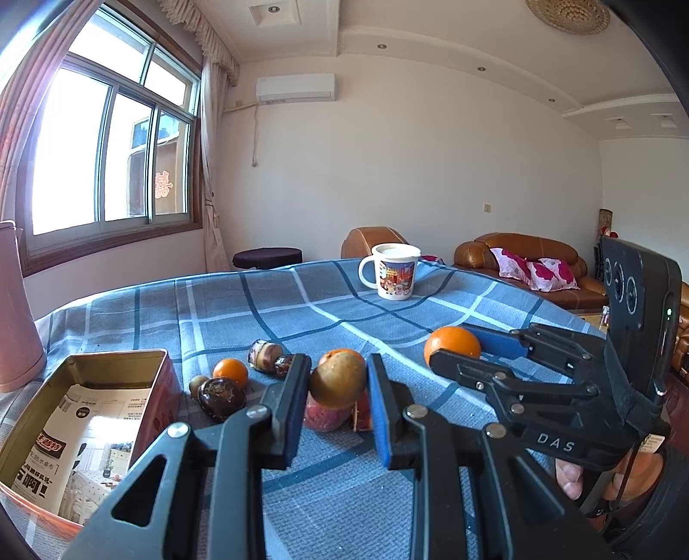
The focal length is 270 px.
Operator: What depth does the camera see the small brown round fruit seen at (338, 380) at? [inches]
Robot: roughly 4.2 in
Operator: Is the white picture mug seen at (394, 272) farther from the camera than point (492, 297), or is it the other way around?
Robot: the white picture mug seen at (394, 272)
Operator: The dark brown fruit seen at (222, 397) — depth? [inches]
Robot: roughly 7.8 in
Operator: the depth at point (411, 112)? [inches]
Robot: roughly 86.5 in
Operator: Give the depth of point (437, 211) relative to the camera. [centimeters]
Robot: roughly 252.6 cm
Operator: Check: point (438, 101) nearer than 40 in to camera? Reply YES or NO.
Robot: NO
